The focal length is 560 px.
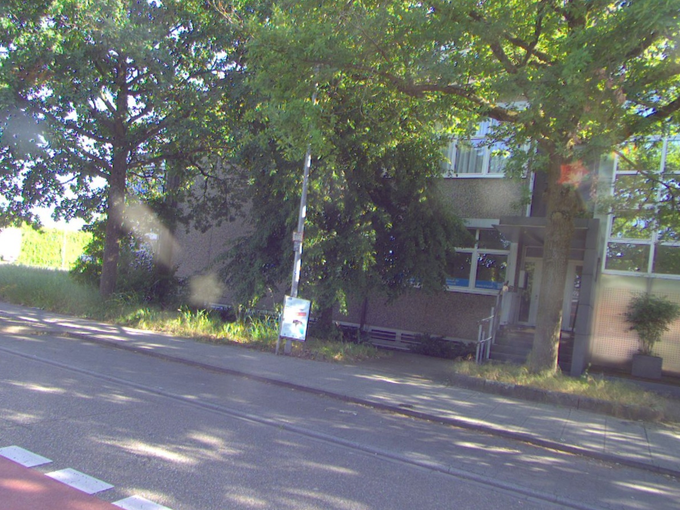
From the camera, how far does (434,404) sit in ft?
29.0

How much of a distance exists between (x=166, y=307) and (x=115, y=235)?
11.5 feet

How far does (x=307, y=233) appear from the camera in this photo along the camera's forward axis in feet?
45.1

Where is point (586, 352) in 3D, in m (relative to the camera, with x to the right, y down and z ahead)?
(6.14, 2.39, 14.87)

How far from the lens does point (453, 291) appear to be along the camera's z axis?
19696 mm

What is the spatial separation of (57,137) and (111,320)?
4915mm

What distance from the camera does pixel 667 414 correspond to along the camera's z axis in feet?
33.7

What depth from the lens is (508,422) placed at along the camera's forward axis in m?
8.28

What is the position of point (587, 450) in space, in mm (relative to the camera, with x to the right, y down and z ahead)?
(3029, 2337, 7219)

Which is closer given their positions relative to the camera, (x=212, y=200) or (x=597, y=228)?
(x=597, y=228)

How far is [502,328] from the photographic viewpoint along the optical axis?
1710 cm

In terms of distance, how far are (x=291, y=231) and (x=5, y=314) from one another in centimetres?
730

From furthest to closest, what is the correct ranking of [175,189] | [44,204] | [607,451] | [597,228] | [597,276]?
[175,189], [44,204], [597,276], [597,228], [607,451]

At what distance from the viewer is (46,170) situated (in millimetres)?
16347

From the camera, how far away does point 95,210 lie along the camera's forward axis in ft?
69.2

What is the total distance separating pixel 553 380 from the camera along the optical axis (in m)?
10.6

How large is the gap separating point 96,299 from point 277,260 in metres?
5.38

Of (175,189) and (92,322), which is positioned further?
(175,189)

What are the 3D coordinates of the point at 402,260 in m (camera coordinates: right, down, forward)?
(1.62, 0.16, 15.36)

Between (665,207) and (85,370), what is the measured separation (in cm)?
1649

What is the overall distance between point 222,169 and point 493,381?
1255 cm

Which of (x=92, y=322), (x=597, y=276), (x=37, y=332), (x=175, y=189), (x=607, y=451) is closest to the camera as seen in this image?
(x=607, y=451)
